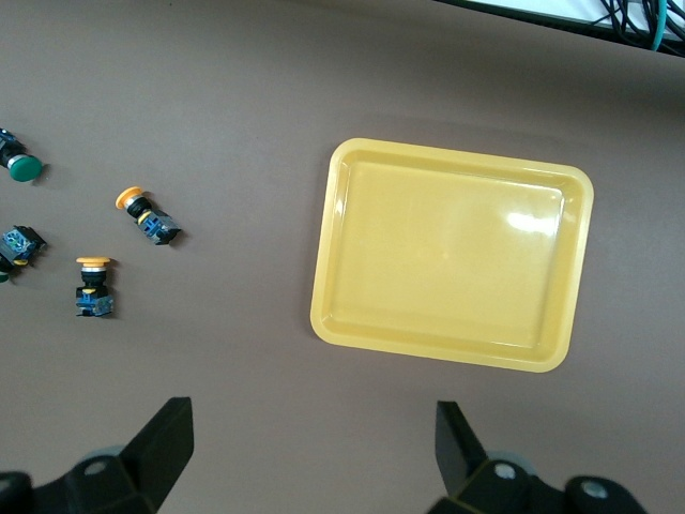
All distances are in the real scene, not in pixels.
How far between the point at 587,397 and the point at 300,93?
559 millimetres

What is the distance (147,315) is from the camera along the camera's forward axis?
571 mm

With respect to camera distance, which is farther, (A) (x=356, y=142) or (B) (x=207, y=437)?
(B) (x=207, y=437)

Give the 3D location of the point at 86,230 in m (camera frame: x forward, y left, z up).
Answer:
(0.569, 0.359, 0.039)

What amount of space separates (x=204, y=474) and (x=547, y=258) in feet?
1.823

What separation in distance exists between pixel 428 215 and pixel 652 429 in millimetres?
415

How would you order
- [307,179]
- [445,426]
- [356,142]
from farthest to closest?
[307,179] → [356,142] → [445,426]

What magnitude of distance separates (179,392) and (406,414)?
1.034 feet

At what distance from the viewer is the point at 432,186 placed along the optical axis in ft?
1.788

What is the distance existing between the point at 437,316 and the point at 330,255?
0.166 m

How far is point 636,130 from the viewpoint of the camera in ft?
1.748

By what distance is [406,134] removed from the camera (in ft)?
1.787

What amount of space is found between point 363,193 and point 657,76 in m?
0.407

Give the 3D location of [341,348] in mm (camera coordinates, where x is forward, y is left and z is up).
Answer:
(561, 4, -122)

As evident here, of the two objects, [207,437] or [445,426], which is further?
[207,437]

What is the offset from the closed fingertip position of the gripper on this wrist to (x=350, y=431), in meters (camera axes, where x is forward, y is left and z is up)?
(0.402, -0.018, -0.176)

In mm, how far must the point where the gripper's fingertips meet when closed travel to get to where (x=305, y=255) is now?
401

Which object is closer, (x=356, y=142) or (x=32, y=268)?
(x=356, y=142)

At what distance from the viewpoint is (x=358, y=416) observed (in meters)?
0.564

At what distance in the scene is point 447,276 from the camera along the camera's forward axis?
551mm

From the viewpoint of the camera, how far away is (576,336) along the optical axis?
0.548 metres

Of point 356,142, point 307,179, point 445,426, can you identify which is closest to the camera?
point 445,426

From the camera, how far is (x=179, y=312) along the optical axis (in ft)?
1.868

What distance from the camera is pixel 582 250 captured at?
1.700ft

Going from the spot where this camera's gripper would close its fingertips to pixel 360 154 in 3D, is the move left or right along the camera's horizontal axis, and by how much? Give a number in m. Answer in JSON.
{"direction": "right", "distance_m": 0.030}

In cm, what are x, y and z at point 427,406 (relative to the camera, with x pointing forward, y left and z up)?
(56.0, -11.1, -20.0)

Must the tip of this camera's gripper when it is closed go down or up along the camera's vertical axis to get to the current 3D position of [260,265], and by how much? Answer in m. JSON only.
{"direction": "up", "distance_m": 0.051}
